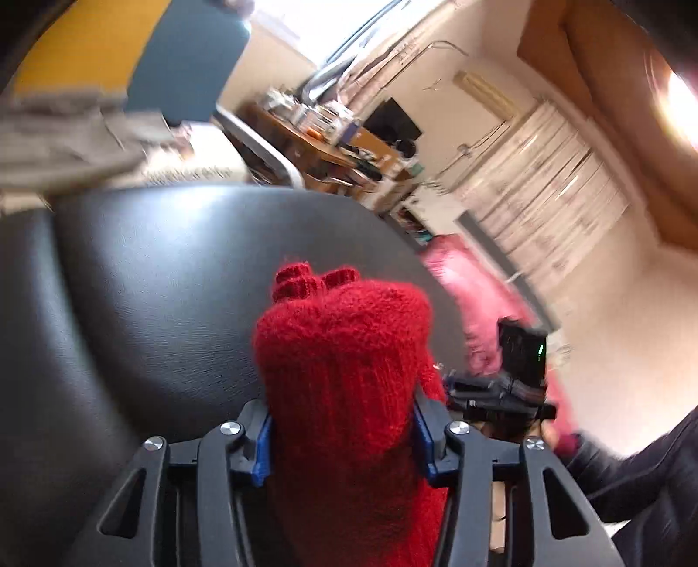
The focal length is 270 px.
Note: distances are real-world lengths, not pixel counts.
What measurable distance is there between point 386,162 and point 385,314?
2294 millimetres

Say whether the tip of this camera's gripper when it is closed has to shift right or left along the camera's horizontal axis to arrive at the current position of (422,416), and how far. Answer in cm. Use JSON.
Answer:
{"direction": "right", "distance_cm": 2.8}

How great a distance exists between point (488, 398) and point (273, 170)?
0.766 m

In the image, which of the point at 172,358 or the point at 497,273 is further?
the point at 497,273

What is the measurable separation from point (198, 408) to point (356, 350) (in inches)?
5.69

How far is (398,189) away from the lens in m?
2.761

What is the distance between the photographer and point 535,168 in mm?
2218

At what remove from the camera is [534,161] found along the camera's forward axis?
2187 mm

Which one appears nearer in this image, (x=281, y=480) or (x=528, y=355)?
(x=281, y=480)

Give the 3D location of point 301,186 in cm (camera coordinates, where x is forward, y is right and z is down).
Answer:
(70.8, -12.0, -33.4)

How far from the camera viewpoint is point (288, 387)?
8.4 centimetres

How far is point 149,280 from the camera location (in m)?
0.192

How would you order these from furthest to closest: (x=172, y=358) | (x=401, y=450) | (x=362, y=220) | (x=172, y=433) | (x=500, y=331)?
(x=362, y=220), (x=500, y=331), (x=172, y=358), (x=172, y=433), (x=401, y=450)

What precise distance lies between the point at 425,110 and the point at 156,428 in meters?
3.333

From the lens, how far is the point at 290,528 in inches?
3.44

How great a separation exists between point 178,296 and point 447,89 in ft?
11.225

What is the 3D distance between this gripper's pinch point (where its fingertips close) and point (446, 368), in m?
0.396

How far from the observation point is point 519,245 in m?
2.608

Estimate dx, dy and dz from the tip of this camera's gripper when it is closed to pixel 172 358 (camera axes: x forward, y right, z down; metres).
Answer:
(0.038, -0.128, 0.006)

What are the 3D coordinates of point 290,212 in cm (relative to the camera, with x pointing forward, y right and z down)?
(46.4, -9.7, -16.8)

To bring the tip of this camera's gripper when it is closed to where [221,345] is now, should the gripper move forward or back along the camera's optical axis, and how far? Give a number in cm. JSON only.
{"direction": "forward", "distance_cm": 7.7}

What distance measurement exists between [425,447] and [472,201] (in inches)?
127.86

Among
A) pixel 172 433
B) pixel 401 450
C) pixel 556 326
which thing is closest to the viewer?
pixel 401 450

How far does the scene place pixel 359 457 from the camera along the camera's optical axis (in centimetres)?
8.0

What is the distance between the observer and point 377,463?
0.264 ft

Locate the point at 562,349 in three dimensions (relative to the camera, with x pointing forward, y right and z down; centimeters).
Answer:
(266.0, 292.1, 60.1)

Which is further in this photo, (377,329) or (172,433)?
(172,433)
